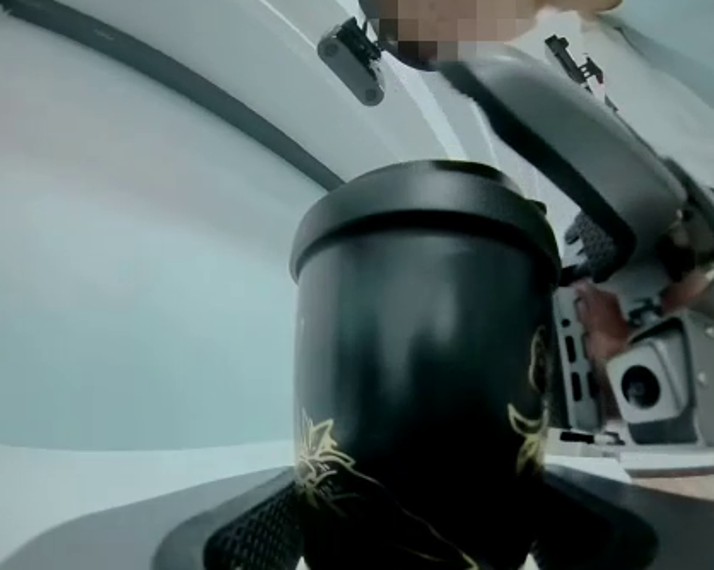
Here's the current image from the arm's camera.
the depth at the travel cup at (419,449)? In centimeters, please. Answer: 6.1
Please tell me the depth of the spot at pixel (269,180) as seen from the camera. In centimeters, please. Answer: 99.9
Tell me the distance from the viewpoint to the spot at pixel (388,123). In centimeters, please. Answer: 112.6
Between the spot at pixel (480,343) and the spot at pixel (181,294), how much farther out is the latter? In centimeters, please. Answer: 62.2
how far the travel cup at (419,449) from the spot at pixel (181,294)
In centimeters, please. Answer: 80.8
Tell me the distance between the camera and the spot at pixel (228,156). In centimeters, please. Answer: 87.3
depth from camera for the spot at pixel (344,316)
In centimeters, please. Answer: 8.0
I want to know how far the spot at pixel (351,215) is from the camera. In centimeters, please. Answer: 8.6
